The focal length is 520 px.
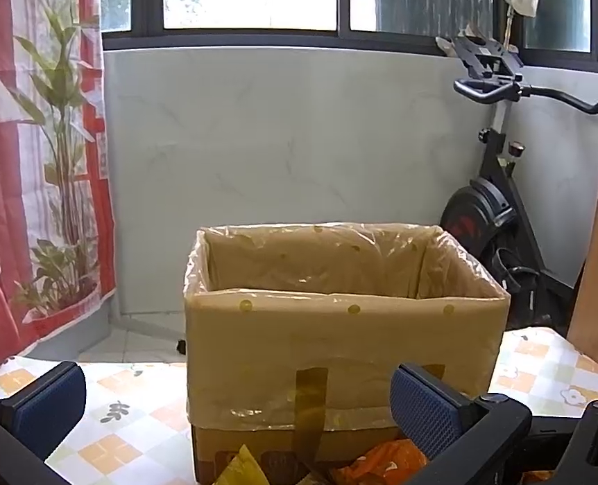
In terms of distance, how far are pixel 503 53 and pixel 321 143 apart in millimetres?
732

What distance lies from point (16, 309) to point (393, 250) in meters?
1.03

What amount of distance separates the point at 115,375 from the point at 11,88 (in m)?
0.83

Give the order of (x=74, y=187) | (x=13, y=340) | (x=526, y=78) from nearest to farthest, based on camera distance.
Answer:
(x=13, y=340)
(x=74, y=187)
(x=526, y=78)

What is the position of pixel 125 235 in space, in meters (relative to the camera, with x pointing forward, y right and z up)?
(1.785, -0.629, 0.025)

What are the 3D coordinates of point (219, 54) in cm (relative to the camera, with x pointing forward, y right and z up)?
(166.5, -26.4, 65.0)

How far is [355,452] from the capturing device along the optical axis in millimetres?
459

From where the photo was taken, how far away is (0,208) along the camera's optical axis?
1.09 m

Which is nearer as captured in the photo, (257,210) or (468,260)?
(468,260)

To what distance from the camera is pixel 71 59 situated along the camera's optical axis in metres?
1.28

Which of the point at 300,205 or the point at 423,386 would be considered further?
the point at 300,205

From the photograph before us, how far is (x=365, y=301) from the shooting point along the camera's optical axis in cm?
41.5

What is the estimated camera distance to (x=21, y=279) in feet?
3.89

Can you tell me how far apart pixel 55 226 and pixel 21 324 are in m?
0.29

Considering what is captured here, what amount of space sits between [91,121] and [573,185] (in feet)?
4.96

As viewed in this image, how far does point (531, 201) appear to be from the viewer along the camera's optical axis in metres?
1.71

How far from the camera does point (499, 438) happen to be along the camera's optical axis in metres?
0.08

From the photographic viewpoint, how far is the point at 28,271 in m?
1.22

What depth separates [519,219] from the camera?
1477 millimetres

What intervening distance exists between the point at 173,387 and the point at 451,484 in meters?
0.63

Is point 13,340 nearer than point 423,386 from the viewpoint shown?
No

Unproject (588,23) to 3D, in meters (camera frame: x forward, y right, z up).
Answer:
(1.474, 1.039, 0.760)

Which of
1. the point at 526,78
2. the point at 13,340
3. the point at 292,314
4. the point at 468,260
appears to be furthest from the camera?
the point at 526,78
